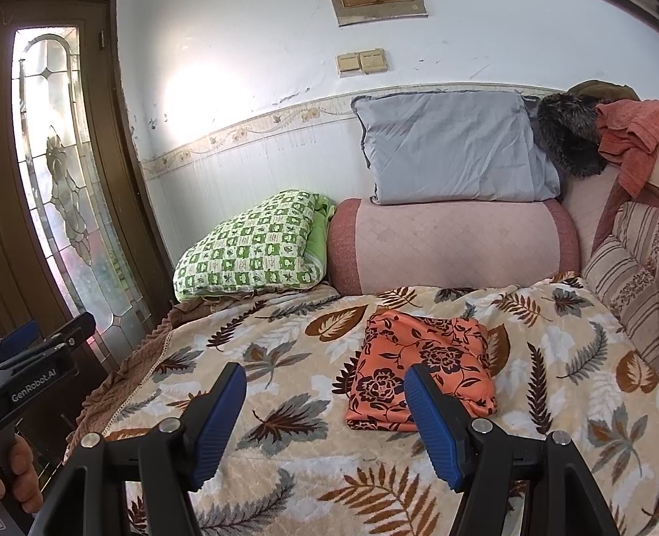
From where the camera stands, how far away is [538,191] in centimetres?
74.3

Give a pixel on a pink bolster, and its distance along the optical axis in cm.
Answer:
(450, 245), 76.9 cm

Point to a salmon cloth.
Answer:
[632, 137]

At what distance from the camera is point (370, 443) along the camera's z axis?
390mm

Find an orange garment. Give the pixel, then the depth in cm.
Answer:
(407, 349), 50.5 cm

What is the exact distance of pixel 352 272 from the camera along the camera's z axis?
85.0 cm

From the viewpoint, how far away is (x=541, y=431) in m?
0.311

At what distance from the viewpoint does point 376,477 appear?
0.330 m

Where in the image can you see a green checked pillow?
(249, 247)

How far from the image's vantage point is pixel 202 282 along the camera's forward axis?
0.852 m

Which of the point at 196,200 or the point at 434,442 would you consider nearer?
the point at 434,442

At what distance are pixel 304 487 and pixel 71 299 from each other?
3.420 ft

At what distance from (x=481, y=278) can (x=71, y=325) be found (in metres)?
0.857

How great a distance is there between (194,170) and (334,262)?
801 millimetres

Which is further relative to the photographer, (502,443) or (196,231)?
(196,231)

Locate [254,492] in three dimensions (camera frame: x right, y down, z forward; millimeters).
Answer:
(-109, 325, 325)

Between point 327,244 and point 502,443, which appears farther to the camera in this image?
point 327,244

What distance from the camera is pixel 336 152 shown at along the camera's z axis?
101.1 cm

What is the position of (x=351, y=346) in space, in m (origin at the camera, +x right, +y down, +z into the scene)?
(0.048, 0.171, 0.627)

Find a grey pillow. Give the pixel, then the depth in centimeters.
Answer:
(455, 147), 78.9 centimeters

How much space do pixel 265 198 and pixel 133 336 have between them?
0.830m

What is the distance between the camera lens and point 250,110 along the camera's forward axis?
1005 mm
